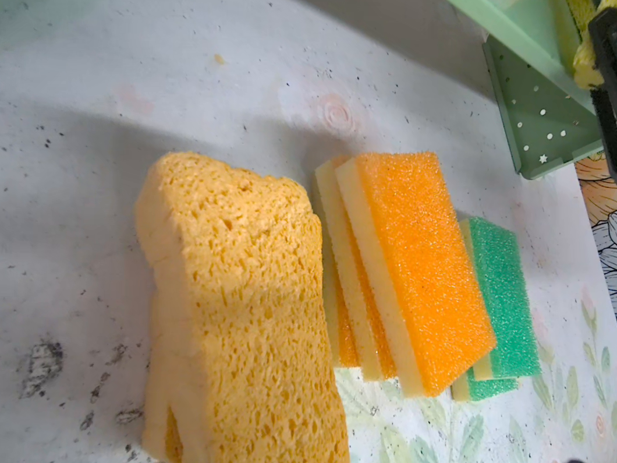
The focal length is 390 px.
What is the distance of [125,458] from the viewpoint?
0.16 m

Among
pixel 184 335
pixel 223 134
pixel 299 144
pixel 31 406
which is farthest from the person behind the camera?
pixel 299 144

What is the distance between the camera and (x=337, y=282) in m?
0.22

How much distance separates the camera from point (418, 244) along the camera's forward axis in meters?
0.20

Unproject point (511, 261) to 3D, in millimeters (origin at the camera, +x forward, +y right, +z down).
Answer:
(304, 169, 23)

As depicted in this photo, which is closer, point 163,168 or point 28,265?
point 163,168

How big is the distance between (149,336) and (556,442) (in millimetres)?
394

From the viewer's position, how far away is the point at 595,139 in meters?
0.40

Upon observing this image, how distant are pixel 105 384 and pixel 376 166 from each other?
14.6 cm

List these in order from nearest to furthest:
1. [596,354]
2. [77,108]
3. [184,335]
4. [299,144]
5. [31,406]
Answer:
[184,335], [31,406], [77,108], [299,144], [596,354]

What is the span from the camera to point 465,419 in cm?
28.0

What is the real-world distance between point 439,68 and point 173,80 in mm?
298

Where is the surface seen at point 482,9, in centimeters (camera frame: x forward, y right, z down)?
(18.4, 8.4, -9.8)

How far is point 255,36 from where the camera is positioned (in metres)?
0.27

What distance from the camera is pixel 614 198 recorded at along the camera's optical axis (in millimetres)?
645

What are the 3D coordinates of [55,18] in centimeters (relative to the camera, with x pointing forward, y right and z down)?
(19.7, -10.7, -8.5)

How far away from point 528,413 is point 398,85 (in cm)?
31.0

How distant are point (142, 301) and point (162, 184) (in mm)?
66

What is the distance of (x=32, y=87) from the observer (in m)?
0.18

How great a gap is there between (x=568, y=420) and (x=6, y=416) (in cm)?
46.8

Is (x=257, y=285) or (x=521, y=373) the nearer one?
(x=257, y=285)

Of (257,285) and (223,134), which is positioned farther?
(223,134)

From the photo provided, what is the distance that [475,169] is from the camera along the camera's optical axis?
1.324 feet
